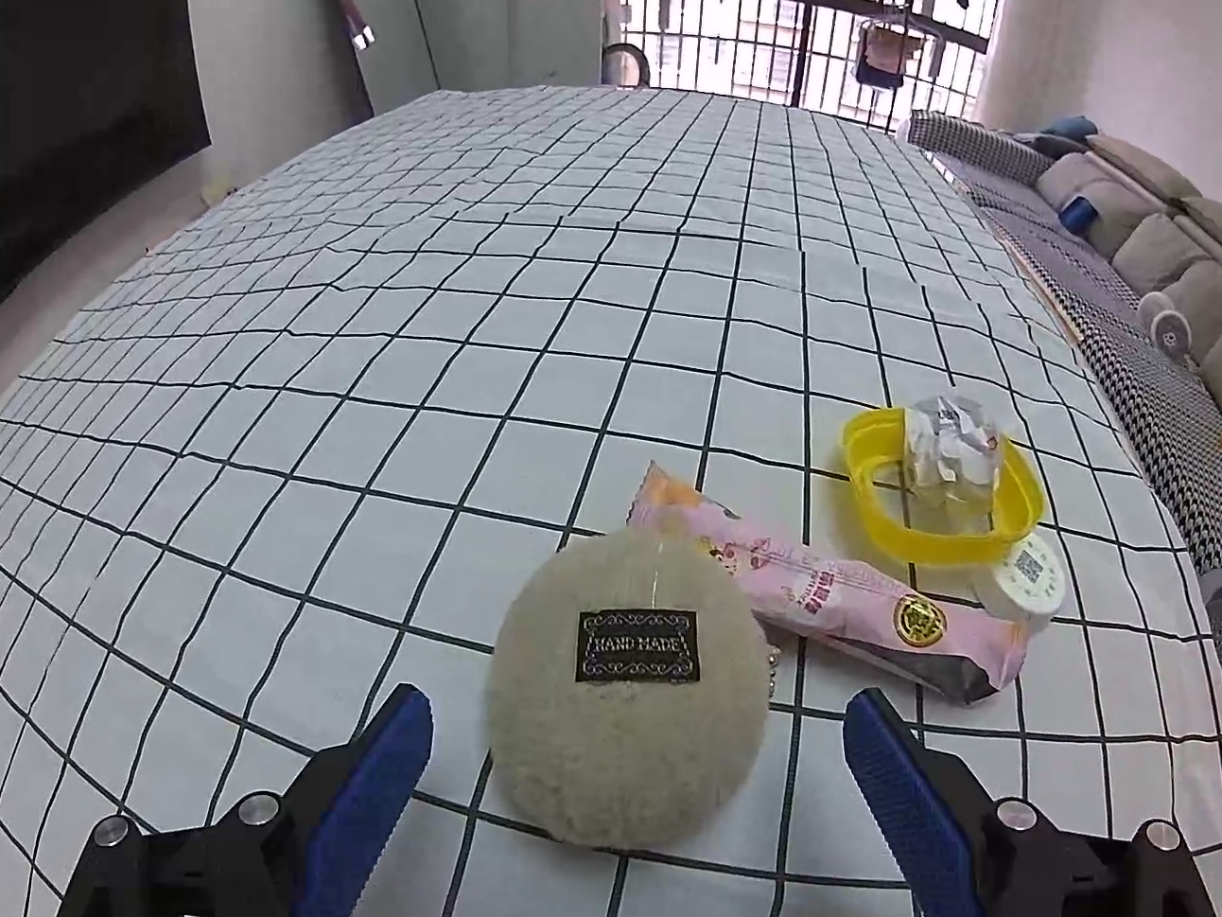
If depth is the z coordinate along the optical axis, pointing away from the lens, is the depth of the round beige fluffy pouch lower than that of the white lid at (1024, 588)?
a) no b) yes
b
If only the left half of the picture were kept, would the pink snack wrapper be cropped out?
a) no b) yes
b
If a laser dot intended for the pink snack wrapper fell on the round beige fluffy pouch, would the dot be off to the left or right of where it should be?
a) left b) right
a
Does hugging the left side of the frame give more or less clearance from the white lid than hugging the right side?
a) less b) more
b
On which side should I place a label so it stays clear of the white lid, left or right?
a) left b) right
a
